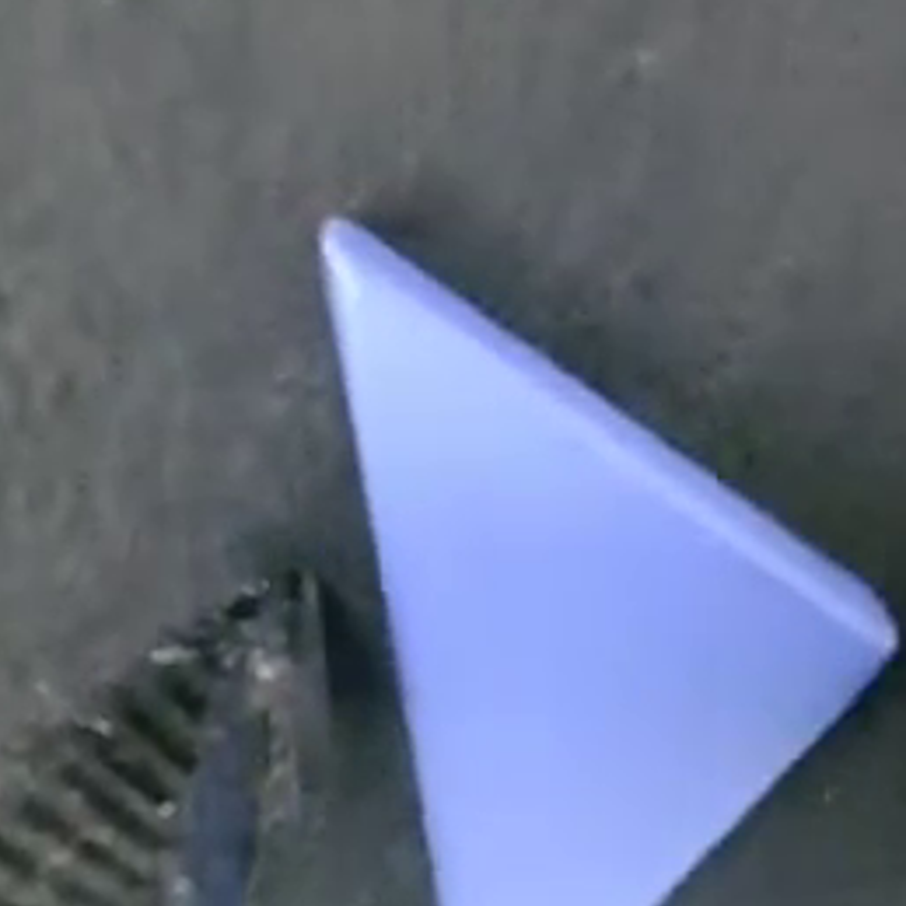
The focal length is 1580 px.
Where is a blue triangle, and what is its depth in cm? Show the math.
Pixel: (620, 641)
Opposite edges: (395, 653), (843, 573)
Size in pixels = sqrt((843 - 395)^2 + (653 - 573)^2) = 455 px
Physical size ≈ 3.2 cm
Distance = focal length * physical size / size in pixels = 1580 * 3.2 / 455 = 11.1 cm
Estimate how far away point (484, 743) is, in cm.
11.4
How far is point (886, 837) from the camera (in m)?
0.124
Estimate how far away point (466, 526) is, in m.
0.109
